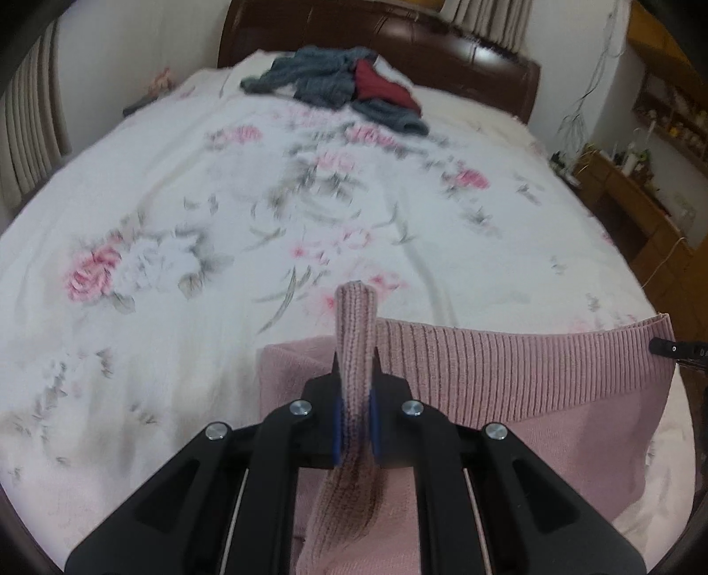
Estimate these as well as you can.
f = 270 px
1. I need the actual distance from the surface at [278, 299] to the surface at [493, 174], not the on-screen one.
25.2 inches
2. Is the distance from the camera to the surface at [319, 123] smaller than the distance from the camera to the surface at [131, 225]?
no
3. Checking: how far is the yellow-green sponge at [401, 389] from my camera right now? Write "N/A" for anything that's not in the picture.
N/A
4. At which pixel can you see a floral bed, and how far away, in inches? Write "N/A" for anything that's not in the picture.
[221, 221], 12.5 inches
